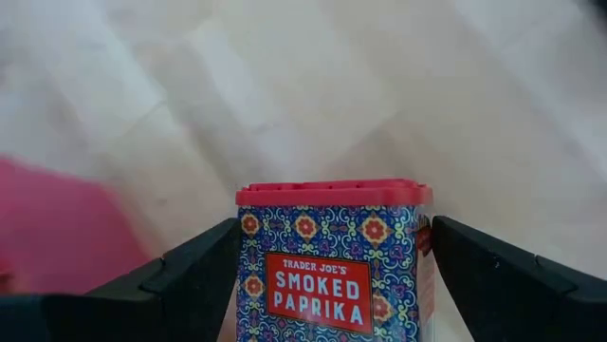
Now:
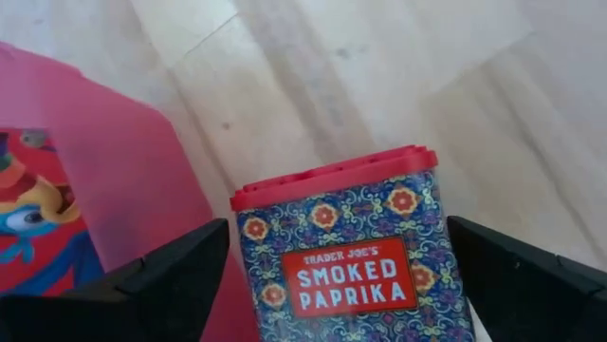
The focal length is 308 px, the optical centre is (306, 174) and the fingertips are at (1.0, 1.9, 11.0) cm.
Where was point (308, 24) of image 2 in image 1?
[228, 107]
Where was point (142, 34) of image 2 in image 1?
[76, 123]
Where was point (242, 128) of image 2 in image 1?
[175, 204]
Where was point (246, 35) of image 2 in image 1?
[171, 120]
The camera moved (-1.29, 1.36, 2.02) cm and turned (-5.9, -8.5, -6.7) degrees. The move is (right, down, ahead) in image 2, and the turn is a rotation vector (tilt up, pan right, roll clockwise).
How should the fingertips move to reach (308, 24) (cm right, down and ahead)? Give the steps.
Match in image 1: (228, 107)
Lens distortion: small
With the camera's turn undone = (228, 107) rotated by (5.9, 8.5, 6.7) degrees = (284, 69)
Shift in y = 69 - 24 = 45 px
Pixels from centre = 69 - 174 = -105 px
Depth = (focal length * move down - pixels from centre * move ahead) / shift = (308 * 1.36 - (-105) * 2.02) / 45 = (418.88 - (-212.1)) / 45 = 630.98 / 45 = 14.0 cm
Right of the camera = (x - centre x) * depth / focal length = (308 - 306) * 14.0 / 308 = 0.1 cm
Down from the camera = (y - centre y) * depth / focal length = (24 - 174) * 14.0 / 308 = -6.8 cm
From the fingertips = (right, down, depth) - fingertips = (0.1, -6.8, 14.0) - (1.0, 1.9, 11.0) = (-0.9, -8.7, 3.0) cm
Is that point where the fingertips would close? no
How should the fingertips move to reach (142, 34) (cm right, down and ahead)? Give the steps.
Match in image 1: (76, 123)
Lens distortion: small
With the camera's turn undone = (76, 123) rotated by (5.9, 8.5, 6.7) degrees = (144, 73)
Shift in y = 73 - 34 = 39 px
Pixels from centre = 73 - 174 = -101 px
Depth = (focal length * move down - pixels from centre * move ahead) / shift = (308 * 1.36 - (-101) * 2.02) / 39 = (418.88 - (-204.02)) / 39 = 622.9 / 39 = 16.0 cm
Right of the camera = (x - centre x) * depth / focal length = (142 - 306) * 16.0 / 308 = -8.5 cm
Down from the camera = (y - centre y) * depth / focal length = (34 - 174) * 16.0 / 308 = -7.3 cm
From the fingertips = (right, down, depth) - fingertips = (-8.5, -7.3, 16.0) - (1.0, 1.9, 11.0) = (-9.5, -9.2, 5.0) cm
Is that point where the fingertips would close? no
